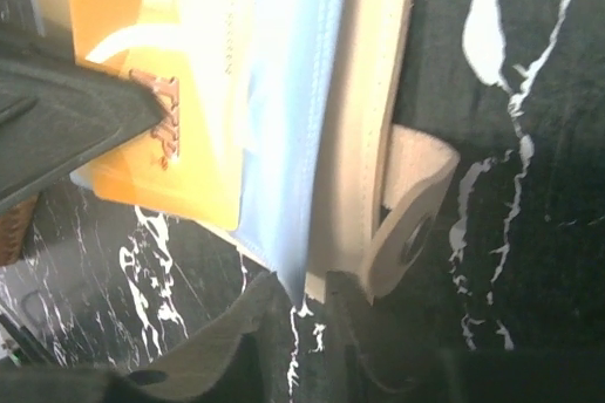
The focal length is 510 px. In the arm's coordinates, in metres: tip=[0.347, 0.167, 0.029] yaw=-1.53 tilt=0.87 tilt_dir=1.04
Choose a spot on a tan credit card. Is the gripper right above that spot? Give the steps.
Tan credit card: at (161, 59)
Where the gripper would land: (282, 274)
Offset right in the image ≈ -0.043 m
Offset up in the image ≈ 0.058 m
Image right, in the arm's axes = (cos(yaw), sin(yaw)) = (cos(-1.53), sin(-1.53)) = (0.041, -0.999)
Image up, in the arm's axes = (-sin(yaw), cos(yaw)) = (0.999, 0.041)
Move = offset right × image right + offset up × image up = -0.043 × (0.041, -0.999) + 0.058 × (0.999, 0.041) = (0.056, 0.045) m
Target = tip + move = (0.347, 0.167) + (0.056, 0.045) = (0.403, 0.212) m
Length of the move = √(0.056² + 0.045²) = 0.072 m
Lined up (within 0.02 m)? 0.072 ≥ 0.02, so no
